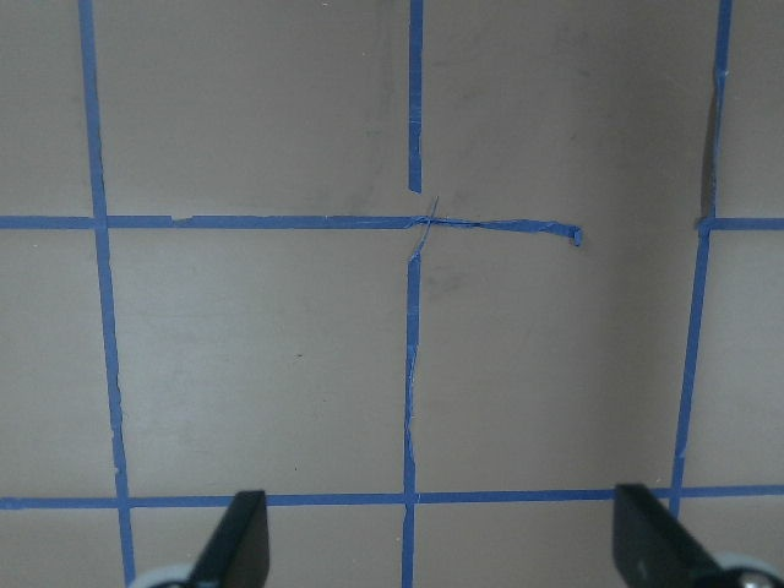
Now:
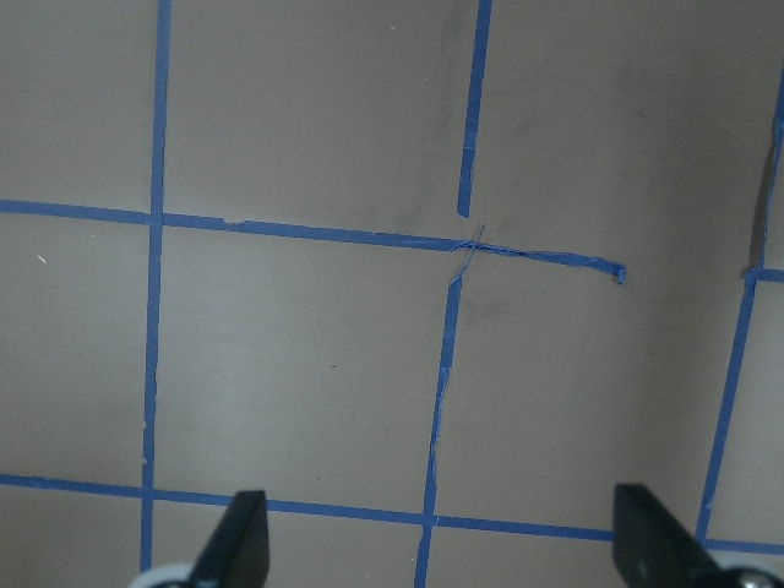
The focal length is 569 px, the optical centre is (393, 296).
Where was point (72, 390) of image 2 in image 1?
[33, 406]
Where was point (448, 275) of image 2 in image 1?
[406, 252]
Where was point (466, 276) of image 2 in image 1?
[424, 252]
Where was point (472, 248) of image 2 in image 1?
[427, 223]
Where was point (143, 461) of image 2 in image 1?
[115, 470]
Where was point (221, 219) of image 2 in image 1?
[168, 217]
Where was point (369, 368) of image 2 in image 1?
[335, 353]
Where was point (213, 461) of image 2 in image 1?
[187, 463]
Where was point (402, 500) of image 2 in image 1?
[381, 481]
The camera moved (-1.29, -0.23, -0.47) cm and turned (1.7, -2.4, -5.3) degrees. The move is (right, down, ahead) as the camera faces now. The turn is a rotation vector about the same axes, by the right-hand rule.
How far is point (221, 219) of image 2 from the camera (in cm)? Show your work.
In image 1: (168, 217)
Lens distortion: small
Without the rotation = (168, 217) rotated by (-1.7, 2.4, 5.3) degrees = (203, 216)
Disparity in x = 203 − 221 = -18 px
Pixels from centre = 203 − 393 = -190 px
Depth = (focal length × move right − pixels from centre × move ahead) ÷ disparity = (569 × (-1.29) − (-190) × (-0.47)) ÷ (-18) = (-734.01 − 89.3) ÷ (-18) = -823.31 ÷ (-18) = 45.7 cm
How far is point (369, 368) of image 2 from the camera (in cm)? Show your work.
In image 1: (335, 353)
Lens distortion: small
Without the rotation = (335, 353) rotated by (-1.7, 2.4, 5.3) degrees = (353, 365)
Disparity in x = 353 − 369 = -16 px
Pixels from centre = 353 − 393 = -40 px
Depth = (focal length × move right − pixels from centre × move ahead) ÷ disparity = (569 × (-1.29) − (-40) × (-0.47)) ÷ (-16) = (-734.01 − 18.8) ÷ (-16) = -752.81 ÷ (-16) = 47.1 cm
